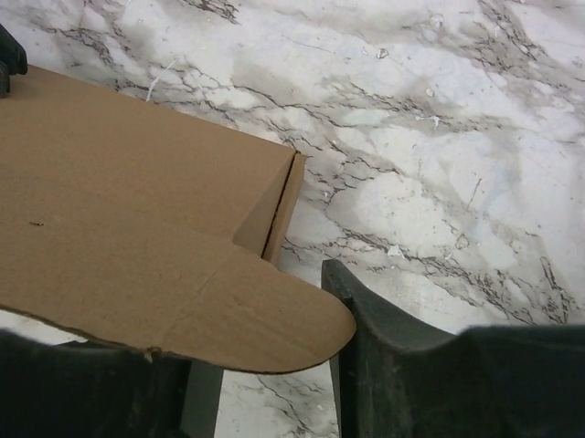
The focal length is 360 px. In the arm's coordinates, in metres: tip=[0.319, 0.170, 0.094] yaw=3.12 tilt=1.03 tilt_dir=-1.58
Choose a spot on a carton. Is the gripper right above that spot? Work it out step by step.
Carton: pixel (194, 213)
Spot straight below the gripper: (277, 264)
Error right in the picture ≈ -0.027 m
Error up in the picture ≈ 0.017 m
Picture right, in the arm's axes = (cos(yaw), sin(yaw)) = (cos(3.12), sin(3.12)) = (-1.000, 0.022)
Picture up, in the arm's axes = (-sin(yaw), cos(yaw)) = (-0.022, -1.000)
Move = error right * picture right + error up * picture up = -0.027 * (-1.000, 0.022) + 0.017 * (-0.022, -1.000) = (0.027, -0.018) m
Goal = tip + move = (0.319, 0.170) + (0.027, -0.018) = (0.346, 0.152) m
Distance to move = sqrt(0.027^2 + (-0.018)^2) = 0.032 m
Lined up (within 0.02 m)? 0.032 >= 0.02, so no
